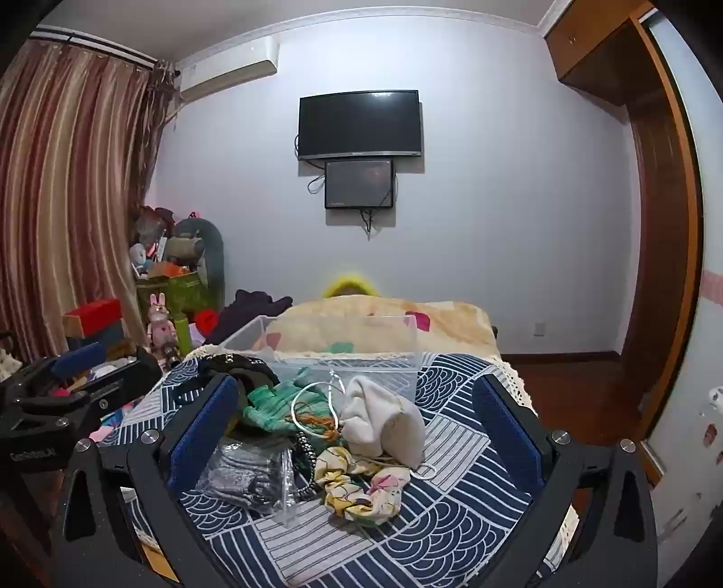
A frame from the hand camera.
Question: Estimate how far from the lens the cream-white sock at (384, 420) is.
Answer: 208 millimeters

Question: Find the distance between the navy-and-white wave-patterned cloth at (452, 519) and the camera.
Answer: 160 millimeters

Question: Roughly how far is the smaller screen at (359, 182) from the point at (375, 396) in the actual scene?
Answer: 1437 millimeters

Question: how much further is the black television at (360, 124) than the peach patterned blanket at (361, 305) from the cam
Answer: 455 millimeters

